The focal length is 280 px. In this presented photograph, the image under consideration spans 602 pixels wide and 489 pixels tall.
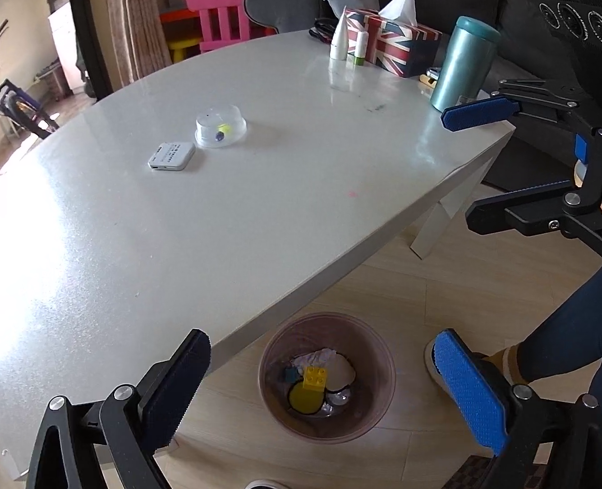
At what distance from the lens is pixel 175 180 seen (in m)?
0.254

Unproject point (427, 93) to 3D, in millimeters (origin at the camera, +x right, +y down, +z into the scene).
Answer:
(203, -256, 378)

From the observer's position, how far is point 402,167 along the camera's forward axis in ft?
0.879

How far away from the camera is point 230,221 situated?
0.228 metres

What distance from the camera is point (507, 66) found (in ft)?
2.240

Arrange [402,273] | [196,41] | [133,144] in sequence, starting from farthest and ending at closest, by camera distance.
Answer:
[196,41], [402,273], [133,144]

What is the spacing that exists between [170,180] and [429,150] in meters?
0.287

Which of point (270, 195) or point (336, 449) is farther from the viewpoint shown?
point (336, 449)

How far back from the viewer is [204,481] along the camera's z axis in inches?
16.53

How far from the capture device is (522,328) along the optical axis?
23.80 inches

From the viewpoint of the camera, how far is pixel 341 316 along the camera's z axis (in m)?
0.429

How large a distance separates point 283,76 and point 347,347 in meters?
0.507

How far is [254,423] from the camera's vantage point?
50.5 cm

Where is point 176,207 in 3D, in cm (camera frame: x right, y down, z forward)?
(-11.5, -3.5, 23.6)

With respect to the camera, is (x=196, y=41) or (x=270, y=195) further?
(x=196, y=41)

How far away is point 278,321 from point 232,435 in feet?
1.532

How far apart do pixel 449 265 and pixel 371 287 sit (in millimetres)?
256

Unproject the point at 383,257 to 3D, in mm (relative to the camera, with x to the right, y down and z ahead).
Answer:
(224, 34, 732)

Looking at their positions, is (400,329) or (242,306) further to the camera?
(400,329)

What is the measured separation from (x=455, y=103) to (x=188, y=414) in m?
0.780

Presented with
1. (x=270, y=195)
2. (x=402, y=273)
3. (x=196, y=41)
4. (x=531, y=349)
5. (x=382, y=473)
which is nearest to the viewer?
(x=270, y=195)

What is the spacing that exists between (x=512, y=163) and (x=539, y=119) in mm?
1005

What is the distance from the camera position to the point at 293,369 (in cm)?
55.2
